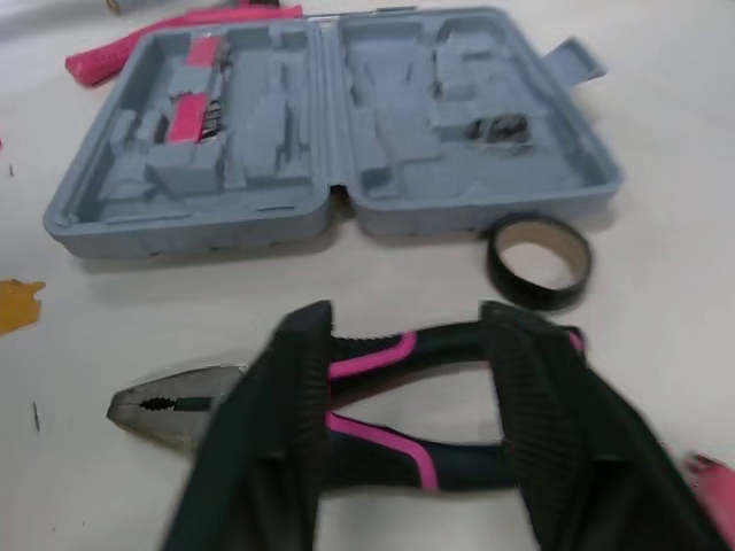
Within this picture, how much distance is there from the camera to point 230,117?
0.248m

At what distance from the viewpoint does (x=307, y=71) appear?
0.264 meters

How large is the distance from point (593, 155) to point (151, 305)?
0.204m

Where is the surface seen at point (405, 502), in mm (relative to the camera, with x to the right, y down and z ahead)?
(12, 68, 135)

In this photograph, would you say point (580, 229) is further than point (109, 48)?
No

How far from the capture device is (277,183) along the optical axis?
0.214 meters

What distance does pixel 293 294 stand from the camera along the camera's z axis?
181 millimetres

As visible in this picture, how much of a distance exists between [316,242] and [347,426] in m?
0.089

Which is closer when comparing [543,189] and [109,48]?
[543,189]

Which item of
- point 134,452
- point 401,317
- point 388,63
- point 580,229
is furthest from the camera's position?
point 388,63

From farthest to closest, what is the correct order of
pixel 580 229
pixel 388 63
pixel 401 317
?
pixel 388 63, pixel 580 229, pixel 401 317

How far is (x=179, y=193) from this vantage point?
0.216 meters

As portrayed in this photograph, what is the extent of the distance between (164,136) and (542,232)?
7.69 inches

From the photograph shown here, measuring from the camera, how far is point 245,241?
0.617ft

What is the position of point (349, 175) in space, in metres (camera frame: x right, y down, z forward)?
(-0.008, -0.045, 0.199)

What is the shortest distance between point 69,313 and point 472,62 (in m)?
0.260

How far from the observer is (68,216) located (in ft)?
0.613

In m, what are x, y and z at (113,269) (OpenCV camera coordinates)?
(-0.108, -0.004, 0.191)

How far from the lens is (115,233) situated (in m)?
0.177

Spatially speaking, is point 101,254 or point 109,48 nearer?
point 101,254

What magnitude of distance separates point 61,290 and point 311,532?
16.8 cm

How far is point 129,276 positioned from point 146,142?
7.7 centimetres

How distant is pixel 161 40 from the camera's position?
0.919 feet
